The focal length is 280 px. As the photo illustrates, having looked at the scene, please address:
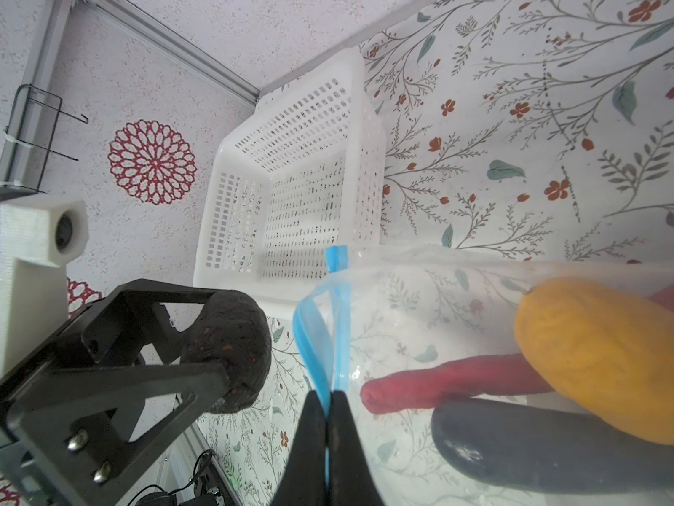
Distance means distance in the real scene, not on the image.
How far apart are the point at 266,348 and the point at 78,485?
95 millimetres

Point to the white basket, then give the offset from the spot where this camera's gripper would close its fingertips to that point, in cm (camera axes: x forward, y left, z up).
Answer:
[227, 219], offset (41.3, 19.6, 10.5)

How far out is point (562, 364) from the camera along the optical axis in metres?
0.16

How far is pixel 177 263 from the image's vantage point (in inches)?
26.39

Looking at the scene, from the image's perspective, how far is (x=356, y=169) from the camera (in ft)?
0.82

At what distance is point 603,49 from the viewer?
0.23 meters

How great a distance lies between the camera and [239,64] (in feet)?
2.10

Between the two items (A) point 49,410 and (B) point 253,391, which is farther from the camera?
(B) point 253,391

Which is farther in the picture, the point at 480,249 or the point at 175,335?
the point at 480,249

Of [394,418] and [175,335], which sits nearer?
[175,335]

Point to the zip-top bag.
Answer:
(429, 315)

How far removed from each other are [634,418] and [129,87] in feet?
2.69

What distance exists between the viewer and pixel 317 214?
1.425 feet

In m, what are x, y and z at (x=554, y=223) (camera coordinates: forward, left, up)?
(0.232, -0.174, 0.022)

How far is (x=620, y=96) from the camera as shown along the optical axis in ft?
0.71

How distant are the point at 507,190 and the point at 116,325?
32.7 centimetres

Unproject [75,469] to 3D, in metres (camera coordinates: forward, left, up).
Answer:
(0.120, 0.113, -0.087)

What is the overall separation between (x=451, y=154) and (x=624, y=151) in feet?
0.43

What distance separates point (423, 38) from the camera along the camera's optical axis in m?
0.35
